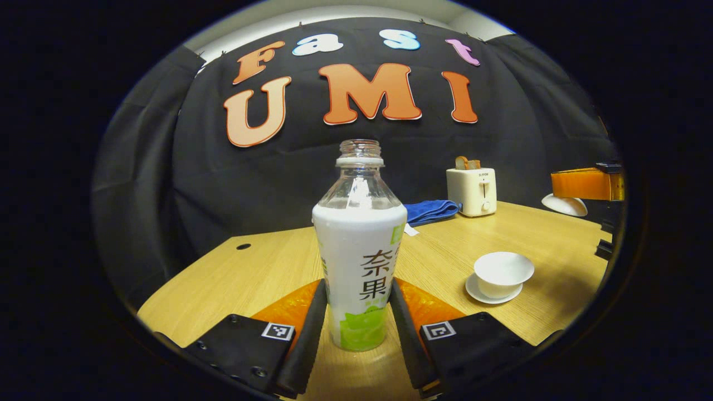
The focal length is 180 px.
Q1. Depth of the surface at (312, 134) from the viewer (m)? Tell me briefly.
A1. From the lens, the surface at (312, 134) is about 0.552m away.

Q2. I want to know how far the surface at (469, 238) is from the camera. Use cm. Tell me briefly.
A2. In camera coordinates, the surface at (469, 238) has a depth of 34.7cm.

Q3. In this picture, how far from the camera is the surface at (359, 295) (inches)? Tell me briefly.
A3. Measured from the camera, the surface at (359, 295) is 3.6in away.

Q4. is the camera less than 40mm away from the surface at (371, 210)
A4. Nope

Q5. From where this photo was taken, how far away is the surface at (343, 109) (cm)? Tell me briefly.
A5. The surface at (343, 109) has a depth from the camera of 53.4cm.

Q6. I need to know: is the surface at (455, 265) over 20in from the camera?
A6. Nope

